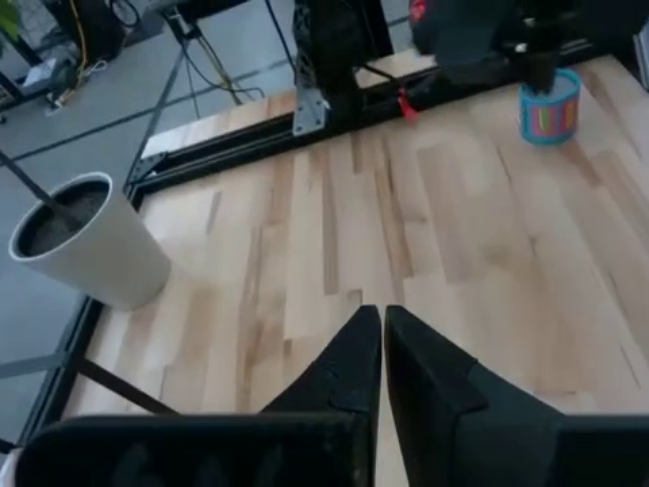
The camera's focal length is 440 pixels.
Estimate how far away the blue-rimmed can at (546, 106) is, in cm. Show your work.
Physical size ~ 6.0 cm
Edge pixels: (521, 106), (578, 106)
Size in pixels = 578 - 521 = 57 px
Depth = focal length * physical size / size in pixels = 440 * 6.0 / 57 = 46.3 cm
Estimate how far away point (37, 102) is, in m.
4.386
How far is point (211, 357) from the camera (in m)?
0.479
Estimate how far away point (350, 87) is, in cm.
63.4
